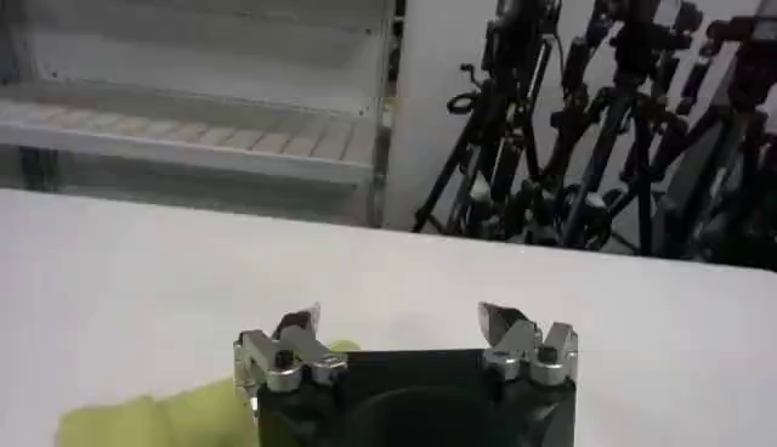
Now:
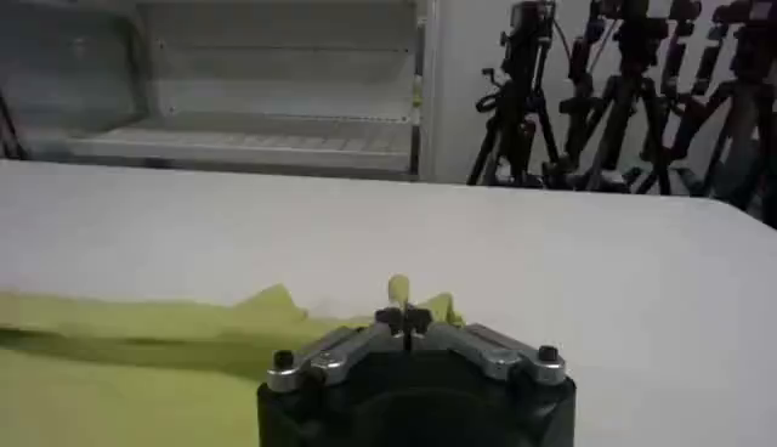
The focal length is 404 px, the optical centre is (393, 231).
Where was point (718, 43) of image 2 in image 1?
[707, 60]
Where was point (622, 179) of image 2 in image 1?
[602, 202]
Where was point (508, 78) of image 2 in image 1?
[486, 77]
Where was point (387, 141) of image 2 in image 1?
[342, 143]
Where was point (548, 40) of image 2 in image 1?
[551, 38]
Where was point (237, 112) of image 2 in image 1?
[148, 86]
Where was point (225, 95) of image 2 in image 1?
[132, 63]
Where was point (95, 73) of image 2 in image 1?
out of view
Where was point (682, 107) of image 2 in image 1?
[664, 126]
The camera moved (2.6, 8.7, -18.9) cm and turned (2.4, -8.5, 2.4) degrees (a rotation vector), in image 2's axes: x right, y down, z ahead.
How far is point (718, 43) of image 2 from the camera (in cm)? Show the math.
In image 1: (707, 60)
Lens distortion: small
Without the rotation = (707, 60) rotated by (-2.4, 8.5, -2.4) degrees = (800, 42)
Parallax in x = 800 - 718 = 82 px
Pixels from centre = 800 - 393 = 407 px
Depth = (focal length · move right - pixels from centre · move ahead) / parallax = (404 · 2.6 - 407 · (-18.9)) / 82 = (1050.4 - (-7692.3)) / 82 = 8742.7 / 82 = 106.6 cm
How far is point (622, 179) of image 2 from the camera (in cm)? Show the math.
In image 1: (602, 202)
Lens distortion: small
Without the rotation = (602, 202) rotated by (-2.4, 8.5, -2.4) degrees = (683, 206)
Parallax in x = 683 - 622 = 61 px
Pixels from centre = 683 - 393 = 290 px
Depth = (focal length · move right - pixels from centre · move ahead) / parallax = (404 · 2.6 - 290 · (-18.9)) / 61 = (1050.4 - (-5481)) / 61 = 6531.4 / 61 = 107.1 cm
